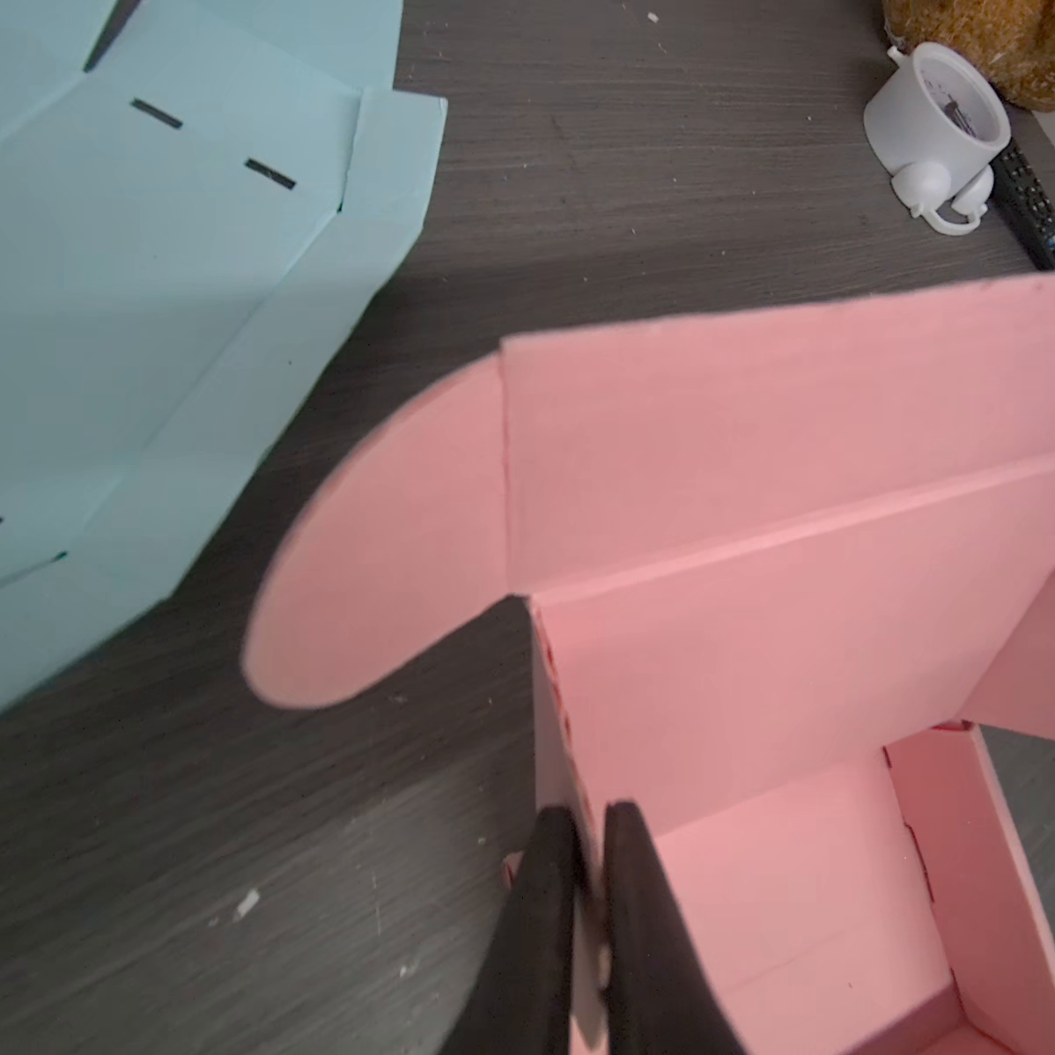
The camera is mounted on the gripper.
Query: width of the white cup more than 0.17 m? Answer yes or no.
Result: no
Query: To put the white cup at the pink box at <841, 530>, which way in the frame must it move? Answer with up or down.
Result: down
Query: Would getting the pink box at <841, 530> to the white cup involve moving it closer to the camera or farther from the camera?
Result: farther
